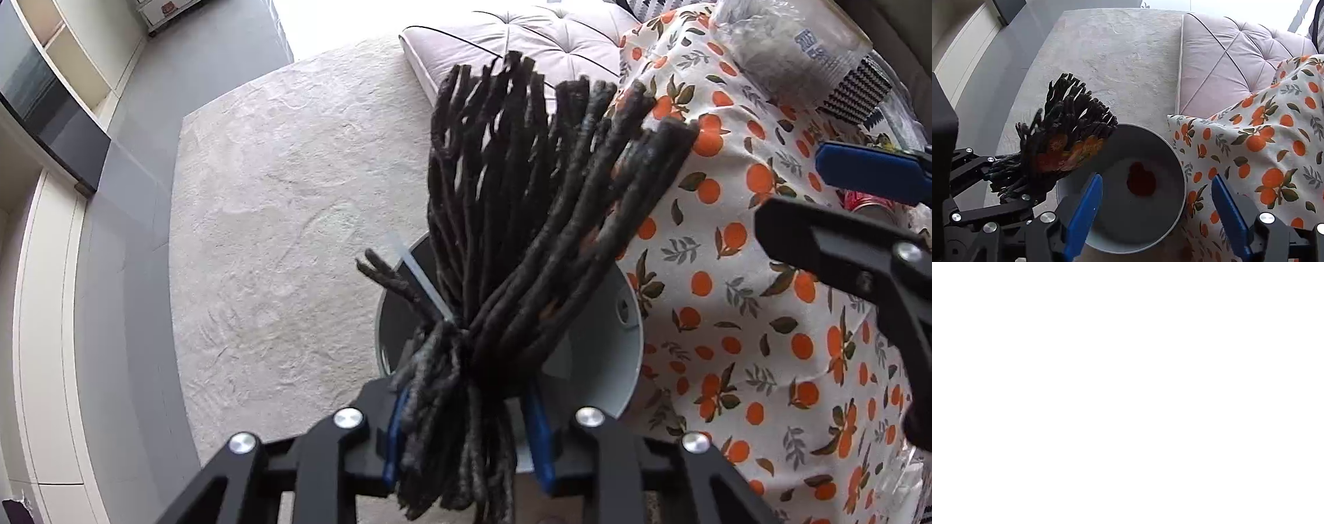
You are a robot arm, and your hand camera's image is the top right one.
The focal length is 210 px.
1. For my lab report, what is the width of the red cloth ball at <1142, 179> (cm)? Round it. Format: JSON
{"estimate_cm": 8}
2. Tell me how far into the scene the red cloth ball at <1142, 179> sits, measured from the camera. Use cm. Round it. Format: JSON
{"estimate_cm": 56}
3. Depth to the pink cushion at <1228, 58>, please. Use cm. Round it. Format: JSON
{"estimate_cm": 66}
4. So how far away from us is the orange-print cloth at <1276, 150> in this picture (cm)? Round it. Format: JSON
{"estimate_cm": 22}
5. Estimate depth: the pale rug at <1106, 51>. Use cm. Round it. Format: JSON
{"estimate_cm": 82}
